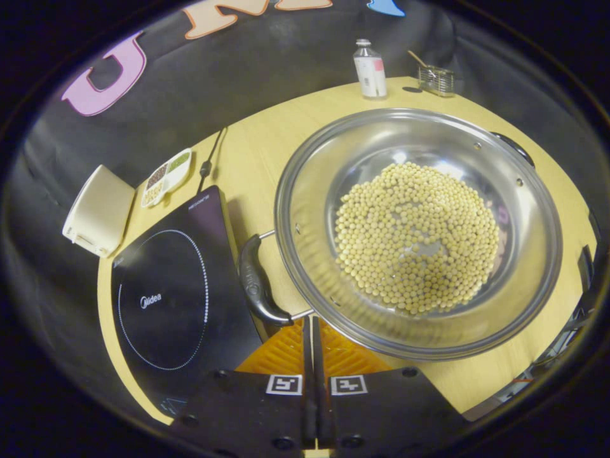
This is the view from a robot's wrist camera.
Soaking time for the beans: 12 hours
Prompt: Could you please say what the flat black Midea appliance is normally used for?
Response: It is normally used for heating pots and pans to cook food.

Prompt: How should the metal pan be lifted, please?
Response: Please hold it by its black handles and keep it level so that nothing spills out.

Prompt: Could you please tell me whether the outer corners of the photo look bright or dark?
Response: They look dark.

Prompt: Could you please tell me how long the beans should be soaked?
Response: 12 hours

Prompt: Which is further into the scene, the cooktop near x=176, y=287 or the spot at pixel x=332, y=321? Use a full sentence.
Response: Of the cooktop near x=176, y=287 and the spot at pixel x=332, y=321, the one sitting further away is the cooktop near x=176, y=287.

